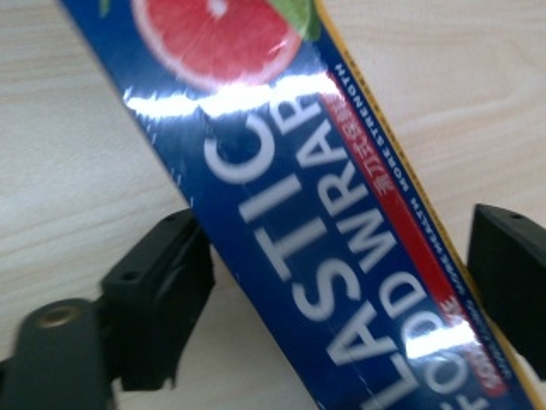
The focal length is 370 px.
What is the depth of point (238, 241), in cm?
8.3
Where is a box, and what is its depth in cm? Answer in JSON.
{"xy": [318, 212], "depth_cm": 8.4}
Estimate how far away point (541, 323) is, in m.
0.07
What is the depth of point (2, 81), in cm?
11.1
